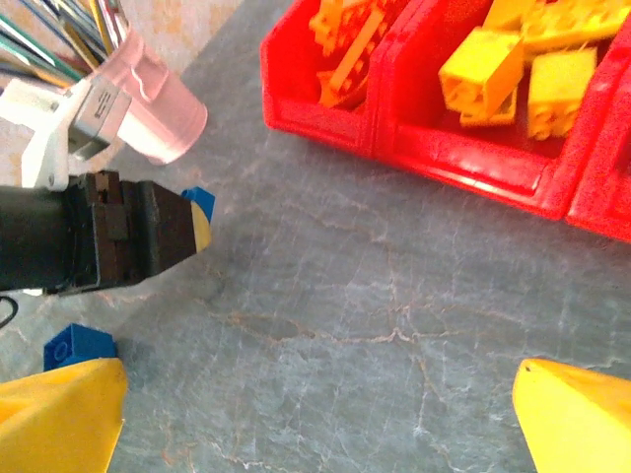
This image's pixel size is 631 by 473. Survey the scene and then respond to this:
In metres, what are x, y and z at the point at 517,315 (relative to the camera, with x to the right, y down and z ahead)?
(0.107, 0.045, 0.208)

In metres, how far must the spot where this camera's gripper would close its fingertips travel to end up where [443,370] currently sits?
0.142

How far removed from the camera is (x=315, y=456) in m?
0.219

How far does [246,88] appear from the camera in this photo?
1.419 ft

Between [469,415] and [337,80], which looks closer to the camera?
[469,415]

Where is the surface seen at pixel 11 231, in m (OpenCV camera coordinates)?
(-0.147, -0.001, 0.182)

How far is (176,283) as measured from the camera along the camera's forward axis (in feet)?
1.099

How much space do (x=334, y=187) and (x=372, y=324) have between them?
11.6 centimetres

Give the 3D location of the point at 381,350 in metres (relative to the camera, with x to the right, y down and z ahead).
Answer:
(0.037, 0.070, 0.231)

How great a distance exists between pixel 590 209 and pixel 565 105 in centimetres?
7.4

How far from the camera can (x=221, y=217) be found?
34.9cm

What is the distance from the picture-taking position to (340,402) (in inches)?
8.95

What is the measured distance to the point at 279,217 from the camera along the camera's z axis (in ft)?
1.043

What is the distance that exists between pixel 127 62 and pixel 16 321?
30.5 cm

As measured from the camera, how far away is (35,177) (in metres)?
0.209

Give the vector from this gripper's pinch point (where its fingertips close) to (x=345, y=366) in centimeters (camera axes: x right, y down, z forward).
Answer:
(1.6, 4.6, 14.3)

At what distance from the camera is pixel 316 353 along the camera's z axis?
248 millimetres

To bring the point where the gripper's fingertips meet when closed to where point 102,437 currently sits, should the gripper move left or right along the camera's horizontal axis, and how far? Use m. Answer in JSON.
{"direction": "left", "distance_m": 0.048}

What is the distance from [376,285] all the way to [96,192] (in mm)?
172

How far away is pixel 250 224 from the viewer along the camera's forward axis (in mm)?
329

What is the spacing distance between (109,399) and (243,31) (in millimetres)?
517

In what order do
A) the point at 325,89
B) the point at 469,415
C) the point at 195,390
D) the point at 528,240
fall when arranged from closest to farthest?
1. the point at 469,415
2. the point at 528,240
3. the point at 195,390
4. the point at 325,89

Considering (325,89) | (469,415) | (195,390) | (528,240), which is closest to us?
(469,415)

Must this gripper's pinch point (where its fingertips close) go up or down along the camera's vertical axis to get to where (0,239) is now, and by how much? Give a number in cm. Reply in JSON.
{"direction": "up", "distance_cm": 3.2}

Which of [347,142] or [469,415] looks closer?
[469,415]

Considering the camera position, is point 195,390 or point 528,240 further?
point 195,390

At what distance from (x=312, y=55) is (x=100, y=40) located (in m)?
0.190
